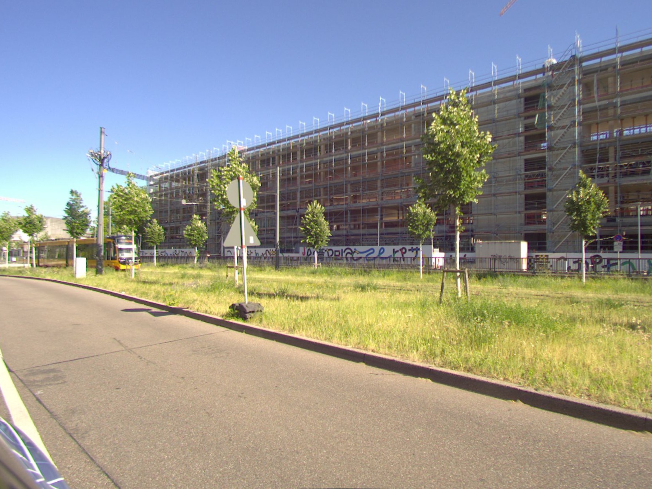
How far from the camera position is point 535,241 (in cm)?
4528

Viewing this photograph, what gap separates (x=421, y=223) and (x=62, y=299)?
20.7 meters

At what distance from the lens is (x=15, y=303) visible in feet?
42.7

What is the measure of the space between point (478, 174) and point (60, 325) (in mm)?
9941

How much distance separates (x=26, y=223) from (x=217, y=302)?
35.0m

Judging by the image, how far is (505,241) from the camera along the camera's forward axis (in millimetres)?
37925

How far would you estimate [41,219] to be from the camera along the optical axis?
1486 inches

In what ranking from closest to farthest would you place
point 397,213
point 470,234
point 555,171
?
1. point 555,171
2. point 470,234
3. point 397,213

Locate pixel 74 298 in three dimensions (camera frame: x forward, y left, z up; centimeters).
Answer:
(1412, 844, -178)

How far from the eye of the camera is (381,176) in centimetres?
5348

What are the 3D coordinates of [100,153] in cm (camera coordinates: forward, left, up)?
(2739, 1471, 578)

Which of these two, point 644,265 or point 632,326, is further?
point 644,265

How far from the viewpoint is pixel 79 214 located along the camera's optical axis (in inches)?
1215

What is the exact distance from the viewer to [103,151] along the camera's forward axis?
90.1ft

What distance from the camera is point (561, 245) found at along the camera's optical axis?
38.2 meters

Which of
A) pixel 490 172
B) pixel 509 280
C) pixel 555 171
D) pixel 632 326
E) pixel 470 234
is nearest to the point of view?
pixel 632 326

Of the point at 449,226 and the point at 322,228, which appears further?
the point at 449,226

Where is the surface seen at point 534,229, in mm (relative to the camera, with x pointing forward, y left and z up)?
(41727, -21930, 1539)

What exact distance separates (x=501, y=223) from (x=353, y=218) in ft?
94.8

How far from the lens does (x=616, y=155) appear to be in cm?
4083

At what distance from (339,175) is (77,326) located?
64.8 metres

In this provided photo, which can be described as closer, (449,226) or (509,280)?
(509,280)

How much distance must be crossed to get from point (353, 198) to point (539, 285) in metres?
50.9
